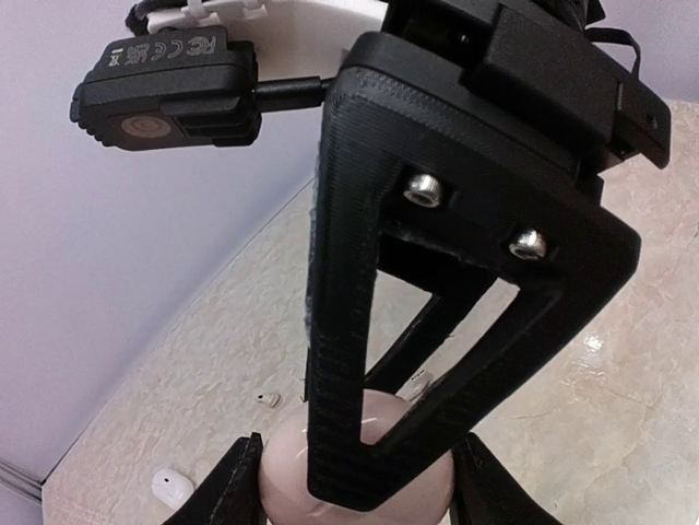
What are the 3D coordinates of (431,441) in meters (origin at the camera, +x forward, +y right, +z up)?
(0.068, 0.016, -0.034)

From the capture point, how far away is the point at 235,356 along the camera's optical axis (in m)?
0.46

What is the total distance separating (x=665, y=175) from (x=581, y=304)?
0.40 meters

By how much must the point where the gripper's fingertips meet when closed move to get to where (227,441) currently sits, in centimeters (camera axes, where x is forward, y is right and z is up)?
(27.5, -13.3, -14.0)

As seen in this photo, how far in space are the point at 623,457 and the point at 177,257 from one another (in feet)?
2.18

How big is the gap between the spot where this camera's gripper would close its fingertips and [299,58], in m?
0.11

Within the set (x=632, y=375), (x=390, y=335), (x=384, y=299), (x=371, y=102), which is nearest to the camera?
(x=371, y=102)

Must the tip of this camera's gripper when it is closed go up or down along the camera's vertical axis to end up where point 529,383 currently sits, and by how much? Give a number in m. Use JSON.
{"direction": "down", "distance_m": 0.041}

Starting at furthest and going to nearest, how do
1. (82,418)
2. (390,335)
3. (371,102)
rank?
(82,418)
(390,335)
(371,102)

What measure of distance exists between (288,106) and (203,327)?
0.51 m

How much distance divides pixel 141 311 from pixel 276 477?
631 mm

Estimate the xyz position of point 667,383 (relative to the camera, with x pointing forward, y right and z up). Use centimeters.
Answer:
(19.8, 22.4, -8.5)

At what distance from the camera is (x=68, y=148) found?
46.7 cm

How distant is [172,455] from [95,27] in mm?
631

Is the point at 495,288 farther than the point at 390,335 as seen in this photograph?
No

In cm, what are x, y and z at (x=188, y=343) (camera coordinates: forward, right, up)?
(54.0, -24.5, -12.2)

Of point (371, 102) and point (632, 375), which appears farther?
point (632, 375)

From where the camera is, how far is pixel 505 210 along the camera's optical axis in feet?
0.19

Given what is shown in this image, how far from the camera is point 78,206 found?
499 mm

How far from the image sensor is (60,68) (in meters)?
0.42

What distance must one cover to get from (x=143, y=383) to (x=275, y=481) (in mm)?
564

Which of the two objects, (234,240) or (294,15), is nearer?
(294,15)

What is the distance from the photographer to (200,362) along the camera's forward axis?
0.49 m

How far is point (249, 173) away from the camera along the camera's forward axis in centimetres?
66.7

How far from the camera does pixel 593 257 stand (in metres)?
0.06

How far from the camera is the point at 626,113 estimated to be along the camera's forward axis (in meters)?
0.06

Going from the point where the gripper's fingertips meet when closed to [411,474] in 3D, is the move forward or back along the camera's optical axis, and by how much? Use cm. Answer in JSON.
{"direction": "back", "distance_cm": 2.5}
